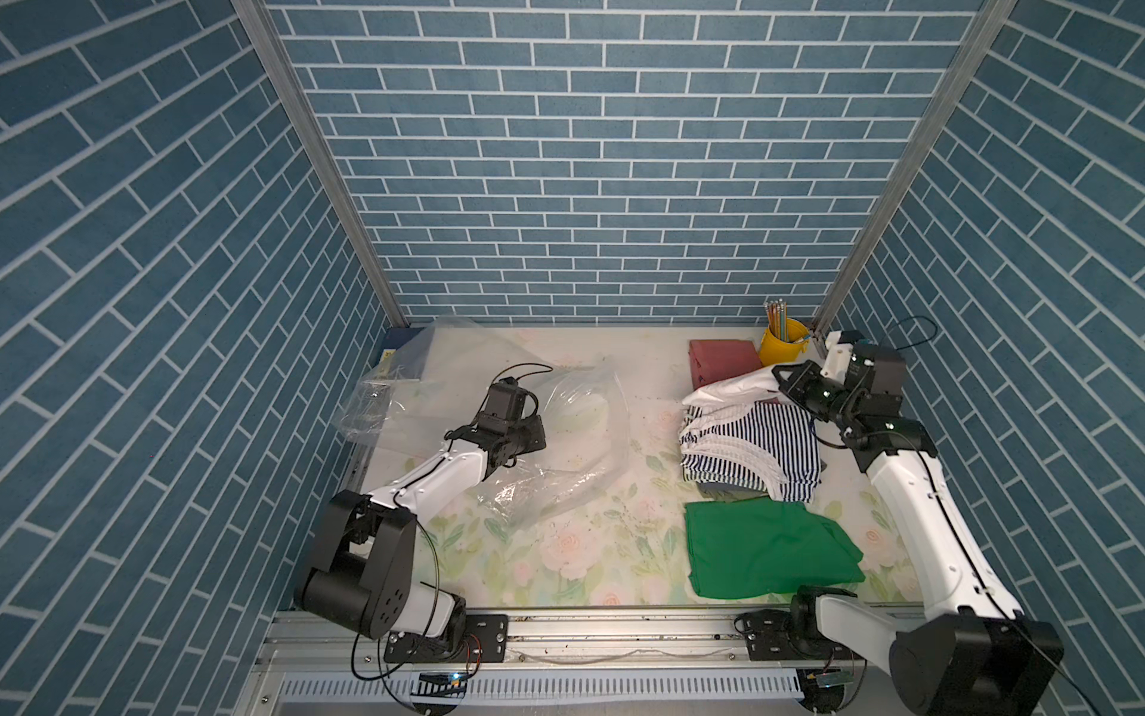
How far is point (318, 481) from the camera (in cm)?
89.1
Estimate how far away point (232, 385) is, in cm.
68.0
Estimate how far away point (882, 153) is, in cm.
90.5
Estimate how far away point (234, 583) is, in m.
0.686
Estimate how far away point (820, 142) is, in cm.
88.8
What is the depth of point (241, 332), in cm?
69.8
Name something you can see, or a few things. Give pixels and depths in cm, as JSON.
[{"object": "bright green garment", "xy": [742, 546], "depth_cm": 84.9}, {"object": "coloured pencils bundle", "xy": [776, 309], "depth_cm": 104.3}]
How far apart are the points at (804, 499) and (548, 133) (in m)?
0.873
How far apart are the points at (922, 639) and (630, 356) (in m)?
0.825
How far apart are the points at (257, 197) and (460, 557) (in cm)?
72.6
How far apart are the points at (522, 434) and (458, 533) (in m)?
0.265
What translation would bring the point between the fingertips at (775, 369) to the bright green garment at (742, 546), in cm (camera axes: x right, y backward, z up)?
-4.0, -5.8, -34.4
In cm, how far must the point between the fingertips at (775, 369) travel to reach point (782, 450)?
21.3
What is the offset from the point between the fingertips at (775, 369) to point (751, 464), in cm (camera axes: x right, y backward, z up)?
-0.8, -10.0, -19.5
